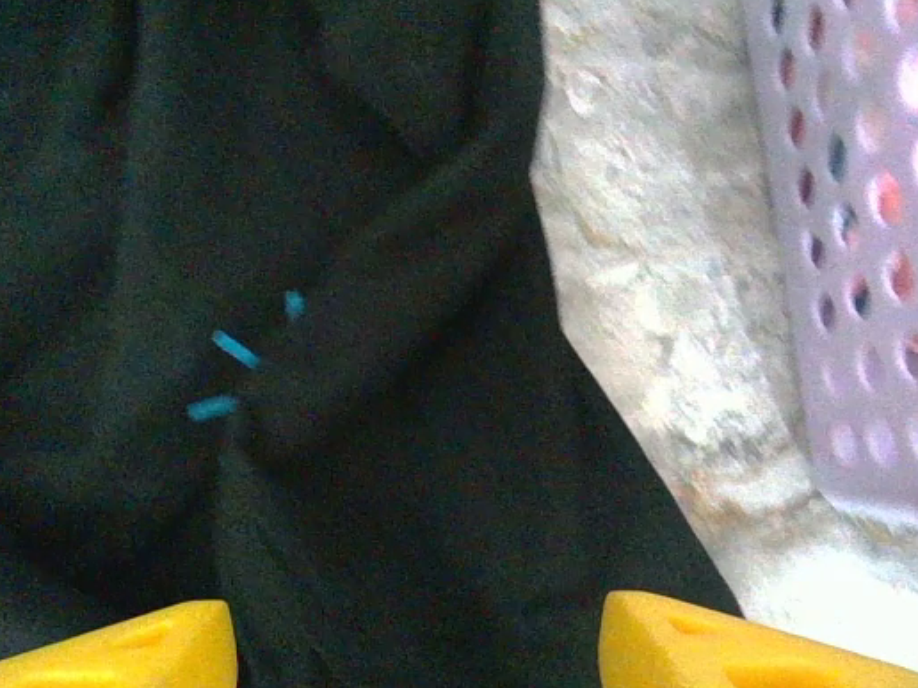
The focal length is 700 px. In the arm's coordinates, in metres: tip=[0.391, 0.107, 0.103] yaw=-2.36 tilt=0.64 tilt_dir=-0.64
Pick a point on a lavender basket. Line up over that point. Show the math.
Lavender basket: at (888, 208)
Where the gripper would land: (451, 574)
Error right in the image ≈ 0.085 m
Error up in the image ≈ 0.068 m
Image right, in the arm's axes = (cos(yaw), sin(yaw)) = (cos(-2.36), sin(-2.36)) = (-0.710, -0.704)
Image up, in the arm's axes = (-sin(yaw), cos(yaw)) = (0.704, -0.710)
Move = error right · image right + error up · image up = 0.085 · (-0.710, -0.704) + 0.068 · (0.704, -0.710) = (-0.012, -0.108) m
Goal = tip + move = (0.391, 0.107) + (-0.012, -0.108) = (0.379, -0.001) m
Distance to move = √((-0.012)² + (-0.108)²) = 0.109 m
Lined up to begin with (within 0.02 m)? 0.109 ≥ 0.02, so no
